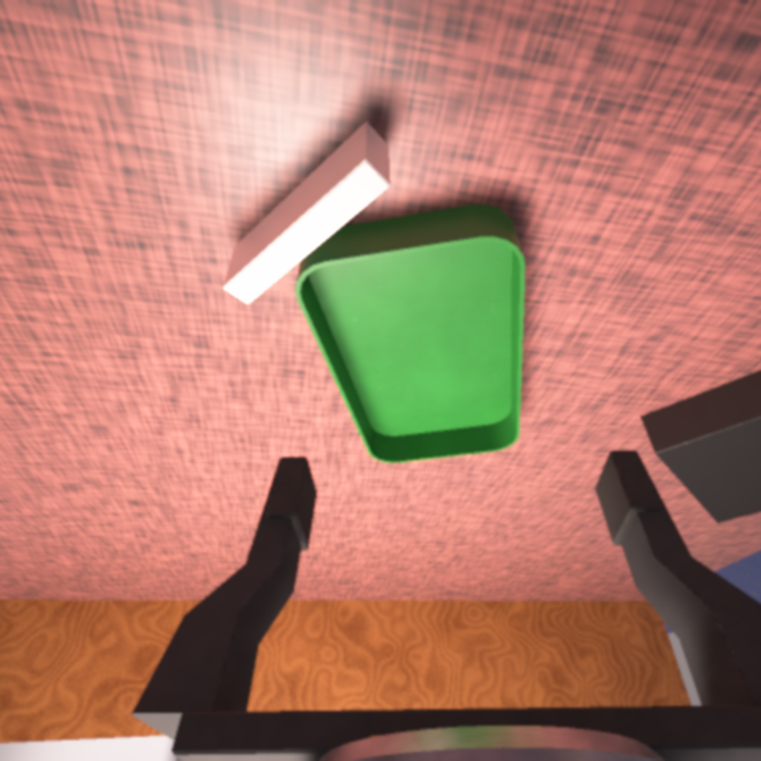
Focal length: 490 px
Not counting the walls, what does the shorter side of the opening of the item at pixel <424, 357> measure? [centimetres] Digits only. 9.4
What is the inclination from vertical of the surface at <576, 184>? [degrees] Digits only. 90
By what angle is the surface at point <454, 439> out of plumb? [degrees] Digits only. 0
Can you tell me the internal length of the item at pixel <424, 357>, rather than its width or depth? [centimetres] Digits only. 16.8
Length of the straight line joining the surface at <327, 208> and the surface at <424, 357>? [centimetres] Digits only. 12.1
